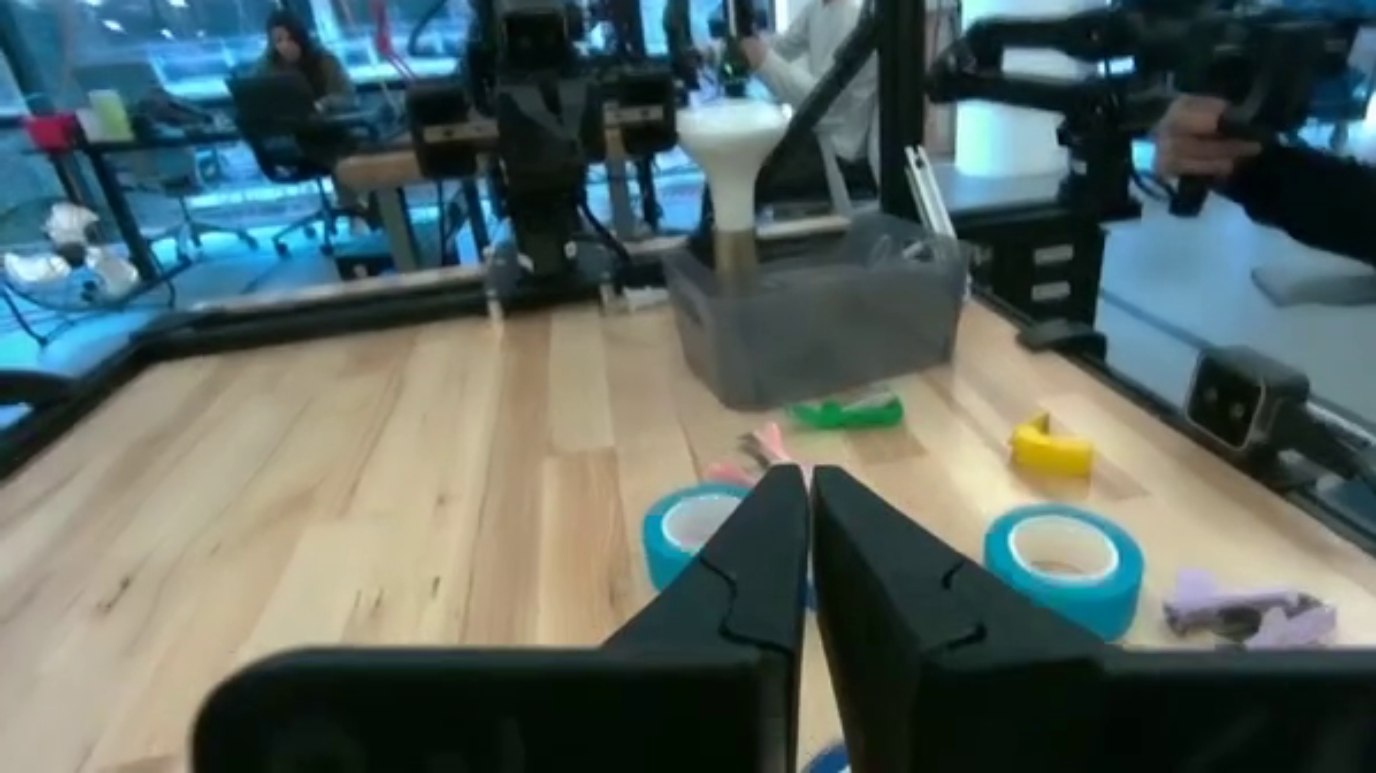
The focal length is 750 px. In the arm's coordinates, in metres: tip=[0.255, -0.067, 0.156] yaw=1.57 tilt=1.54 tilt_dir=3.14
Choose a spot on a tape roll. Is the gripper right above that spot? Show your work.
Tape roll: at (1061, 569)
Going straight down, the gripper lands: below the picture
Offset right in the picture ≈ 0.111 m
Offset up in the picture ≈ 0.158 m
Picture right, in the arm's axes = (cos(yaw), sin(yaw)) = (cos(1.57), sin(1.57)) = (0.001, 1.000)
Picture up, in the arm's axes = (-sin(yaw), cos(yaw)) = (-1.000, 0.001)
Move = offset right * picture right + offset up * picture up = 0.111 * (0.001, 1.000) + 0.158 * (-1.000, 0.001) = (-0.158, 0.111) m
Goal = tip + move = (0.255, -0.067) + (-0.158, 0.111) = (0.097, 0.044) m
Length of the move = sqrt((-0.158)^2 + 0.111^2) = 0.193 m
Lined up (within 0.02 m)? 0.193 >= 0.02, so no
